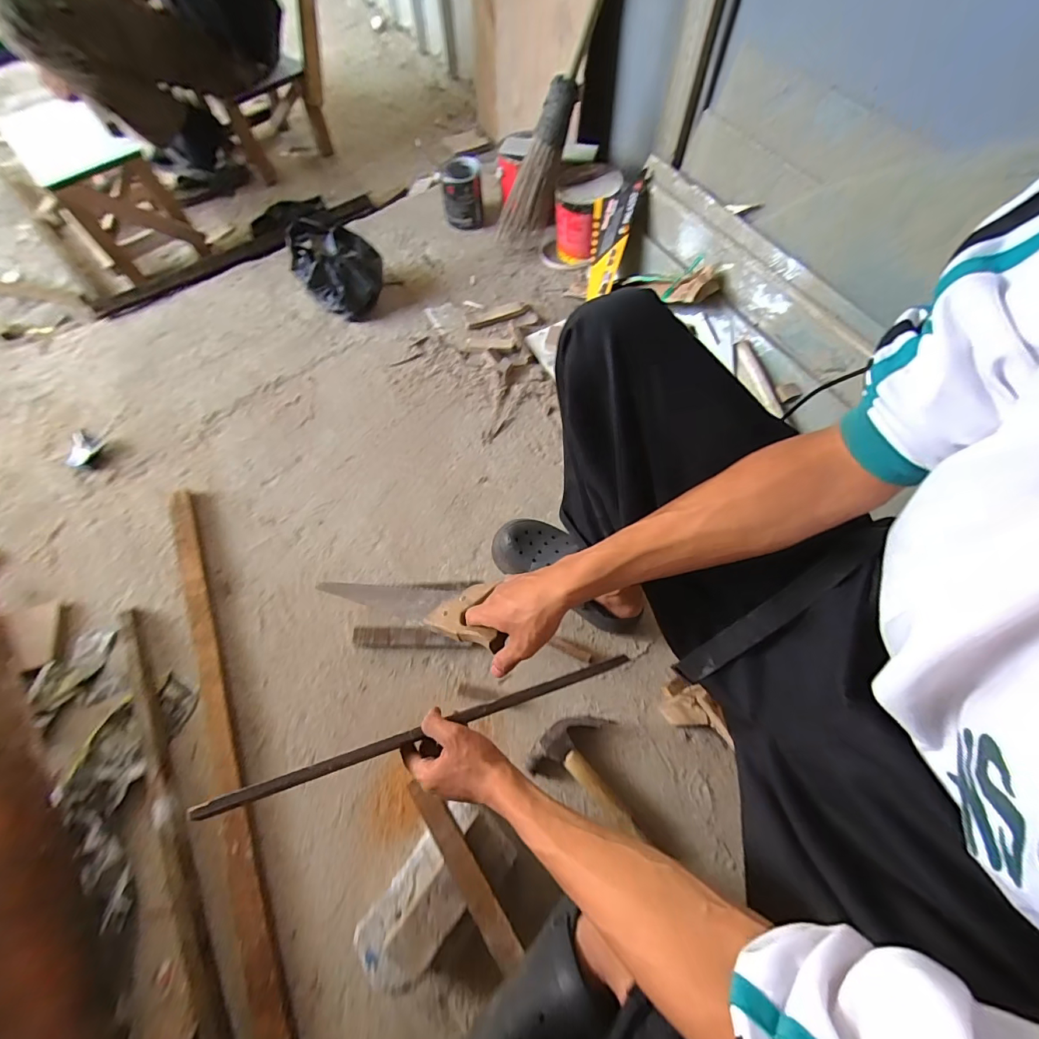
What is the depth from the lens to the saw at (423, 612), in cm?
60.6
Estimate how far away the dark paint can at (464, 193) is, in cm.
120.1
